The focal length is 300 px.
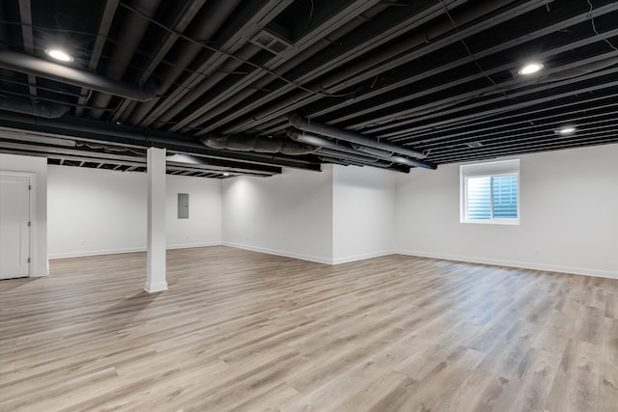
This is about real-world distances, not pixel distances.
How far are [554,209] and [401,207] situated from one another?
361 cm

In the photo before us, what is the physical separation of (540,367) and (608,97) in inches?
127

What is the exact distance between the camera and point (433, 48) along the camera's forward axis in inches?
92.4

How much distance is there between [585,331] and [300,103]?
4.07 meters

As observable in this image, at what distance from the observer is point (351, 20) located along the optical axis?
2.12m

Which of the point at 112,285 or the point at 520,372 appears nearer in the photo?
the point at 520,372

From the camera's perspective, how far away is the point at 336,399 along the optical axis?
6.82 ft

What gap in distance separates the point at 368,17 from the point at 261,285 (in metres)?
4.39

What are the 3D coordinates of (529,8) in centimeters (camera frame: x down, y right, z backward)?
(-126, 141, -189)

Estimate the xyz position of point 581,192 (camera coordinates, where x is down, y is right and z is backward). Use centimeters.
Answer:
(-28, 567, -616)

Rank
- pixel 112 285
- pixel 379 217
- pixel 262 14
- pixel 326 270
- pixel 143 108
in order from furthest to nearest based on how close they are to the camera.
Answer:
pixel 379 217 > pixel 326 270 > pixel 112 285 > pixel 143 108 > pixel 262 14

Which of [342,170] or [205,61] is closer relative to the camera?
[205,61]

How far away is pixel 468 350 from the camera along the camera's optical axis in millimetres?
2814

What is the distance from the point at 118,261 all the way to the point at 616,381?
895 cm

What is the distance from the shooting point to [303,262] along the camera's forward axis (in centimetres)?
747

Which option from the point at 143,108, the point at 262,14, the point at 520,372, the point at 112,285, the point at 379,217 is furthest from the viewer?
the point at 379,217

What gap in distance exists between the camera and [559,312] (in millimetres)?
3885

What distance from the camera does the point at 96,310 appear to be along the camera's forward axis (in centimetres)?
394

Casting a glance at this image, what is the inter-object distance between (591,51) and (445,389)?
3.02m

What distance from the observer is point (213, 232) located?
1109 centimetres

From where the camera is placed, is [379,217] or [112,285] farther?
[379,217]

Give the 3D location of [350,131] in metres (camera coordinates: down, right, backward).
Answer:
(-1.17, 0.65, -4.66)

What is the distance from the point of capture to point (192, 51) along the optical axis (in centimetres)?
245
